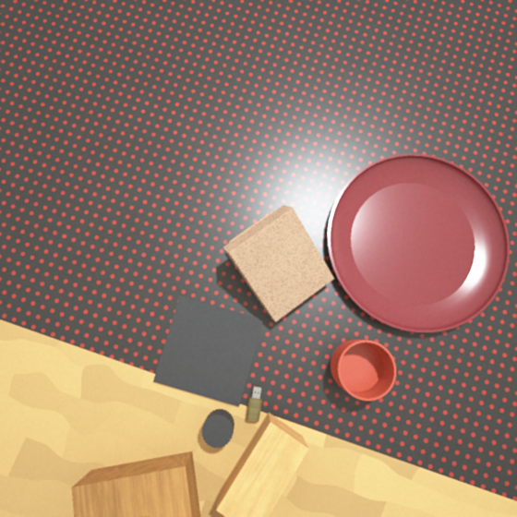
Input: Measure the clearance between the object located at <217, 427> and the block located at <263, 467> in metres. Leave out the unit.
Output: 0.02
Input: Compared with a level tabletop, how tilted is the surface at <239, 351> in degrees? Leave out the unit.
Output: 0
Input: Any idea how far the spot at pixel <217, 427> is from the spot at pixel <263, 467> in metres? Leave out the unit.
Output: 0.06
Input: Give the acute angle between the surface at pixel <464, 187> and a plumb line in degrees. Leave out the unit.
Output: 65
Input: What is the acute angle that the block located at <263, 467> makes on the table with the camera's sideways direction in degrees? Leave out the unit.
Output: 57
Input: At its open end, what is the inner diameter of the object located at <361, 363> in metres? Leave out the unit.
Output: 0.05
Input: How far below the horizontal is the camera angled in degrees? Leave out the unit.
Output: 80
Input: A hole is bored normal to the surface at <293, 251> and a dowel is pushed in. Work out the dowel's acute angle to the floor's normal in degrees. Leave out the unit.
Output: 28
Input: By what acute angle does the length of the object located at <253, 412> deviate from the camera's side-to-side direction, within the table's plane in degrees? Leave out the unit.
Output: 81
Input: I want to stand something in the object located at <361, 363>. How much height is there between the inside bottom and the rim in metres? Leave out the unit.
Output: 0.04
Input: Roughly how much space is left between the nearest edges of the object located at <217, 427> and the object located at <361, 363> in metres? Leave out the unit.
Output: 0.11
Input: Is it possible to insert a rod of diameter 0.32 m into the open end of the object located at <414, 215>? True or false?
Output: false
